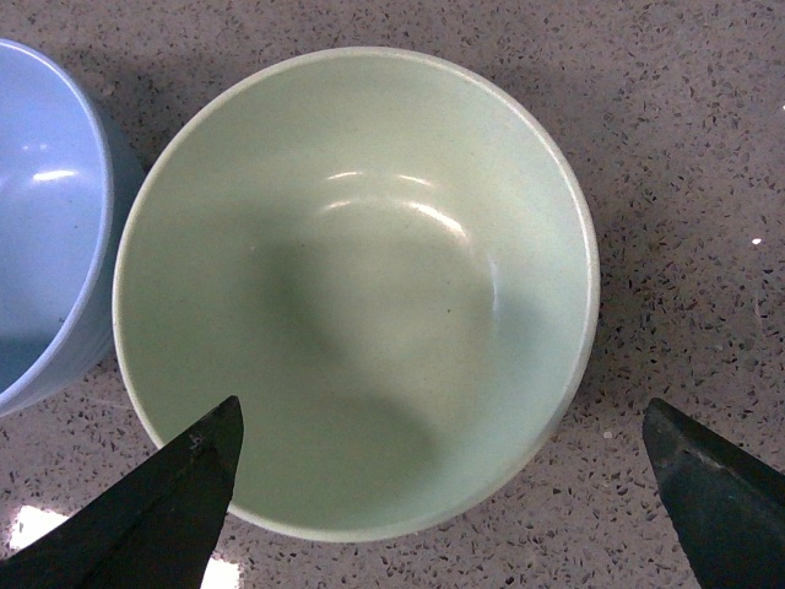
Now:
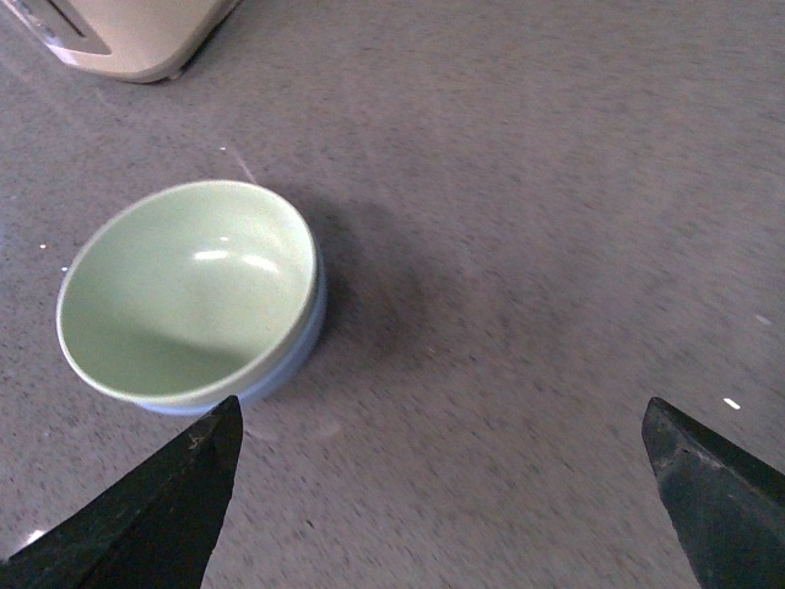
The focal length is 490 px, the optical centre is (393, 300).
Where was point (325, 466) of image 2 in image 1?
hidden
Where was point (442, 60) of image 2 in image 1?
out of view
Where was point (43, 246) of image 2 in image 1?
out of view
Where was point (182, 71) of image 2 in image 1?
out of view
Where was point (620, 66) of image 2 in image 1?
out of view
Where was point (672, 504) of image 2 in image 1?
on the gripper
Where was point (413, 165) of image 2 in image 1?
out of view
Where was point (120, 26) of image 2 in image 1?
out of view
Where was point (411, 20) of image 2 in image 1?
out of view
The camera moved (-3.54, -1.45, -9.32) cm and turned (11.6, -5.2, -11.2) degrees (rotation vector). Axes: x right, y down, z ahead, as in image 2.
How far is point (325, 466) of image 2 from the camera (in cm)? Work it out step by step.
In image 1: hidden, so can't triangulate
Estimated depth ≈ 27.6 cm
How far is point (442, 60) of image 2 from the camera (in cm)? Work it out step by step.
In image 1: out of view, so can't triangulate
Estimated depth ≈ 37.6 cm
